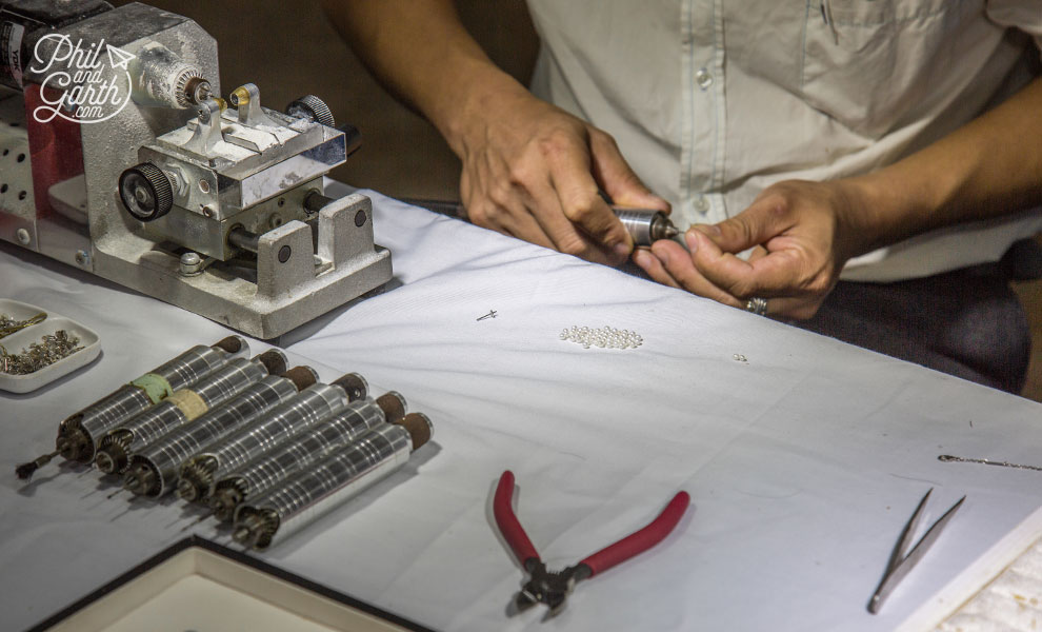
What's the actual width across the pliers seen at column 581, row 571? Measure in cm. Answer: about 8.1 cm
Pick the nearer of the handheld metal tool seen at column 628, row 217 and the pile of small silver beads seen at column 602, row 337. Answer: the pile of small silver beads
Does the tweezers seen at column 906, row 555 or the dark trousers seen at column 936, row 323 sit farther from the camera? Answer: the dark trousers
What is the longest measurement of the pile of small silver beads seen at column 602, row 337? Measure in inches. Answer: about 2.0 in
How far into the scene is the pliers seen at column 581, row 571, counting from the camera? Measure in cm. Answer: about 83.3 cm
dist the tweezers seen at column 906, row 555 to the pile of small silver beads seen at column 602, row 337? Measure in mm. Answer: about 259 mm
